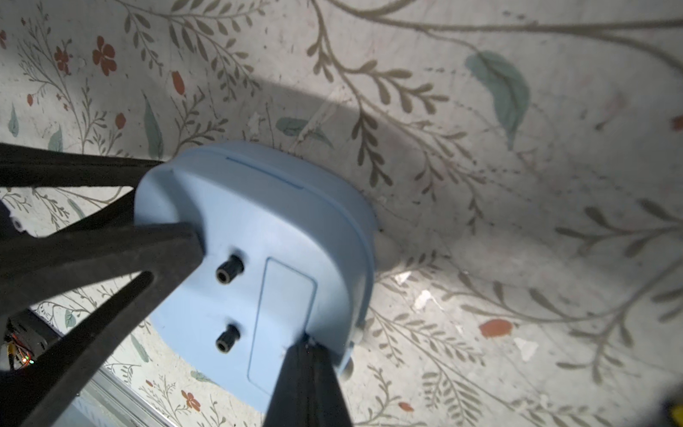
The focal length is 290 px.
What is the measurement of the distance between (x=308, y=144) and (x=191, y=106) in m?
0.059

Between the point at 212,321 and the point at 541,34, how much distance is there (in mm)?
135

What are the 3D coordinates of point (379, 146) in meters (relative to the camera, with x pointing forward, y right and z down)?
(0.104, 0.013, -0.023)

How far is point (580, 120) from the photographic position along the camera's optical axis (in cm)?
8.5

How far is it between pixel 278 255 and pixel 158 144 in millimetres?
99

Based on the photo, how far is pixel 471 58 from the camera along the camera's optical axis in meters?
0.086

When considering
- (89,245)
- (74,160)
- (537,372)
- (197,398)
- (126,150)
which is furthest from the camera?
(197,398)

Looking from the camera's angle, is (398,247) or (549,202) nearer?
(549,202)

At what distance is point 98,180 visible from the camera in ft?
0.326

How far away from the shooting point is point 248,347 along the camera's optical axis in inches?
4.20

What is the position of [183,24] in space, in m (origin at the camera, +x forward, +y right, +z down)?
(0.108, -0.065, -0.072)

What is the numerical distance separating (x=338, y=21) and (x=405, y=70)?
27mm

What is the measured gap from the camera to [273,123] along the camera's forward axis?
0.370 feet

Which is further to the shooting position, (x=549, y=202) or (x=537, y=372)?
(x=537, y=372)

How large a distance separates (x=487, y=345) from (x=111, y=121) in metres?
0.203

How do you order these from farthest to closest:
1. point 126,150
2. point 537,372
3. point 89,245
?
point 126,150 → point 537,372 → point 89,245

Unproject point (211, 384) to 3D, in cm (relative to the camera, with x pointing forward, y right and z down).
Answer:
(20.1, -9.3, 11.2)

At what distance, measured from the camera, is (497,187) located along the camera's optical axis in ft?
0.320

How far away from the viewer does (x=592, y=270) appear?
0.323 feet

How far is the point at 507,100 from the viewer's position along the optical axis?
8.8 cm

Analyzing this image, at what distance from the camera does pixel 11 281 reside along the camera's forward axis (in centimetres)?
5.9

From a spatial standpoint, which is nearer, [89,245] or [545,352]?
[89,245]

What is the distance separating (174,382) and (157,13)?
0.235 meters
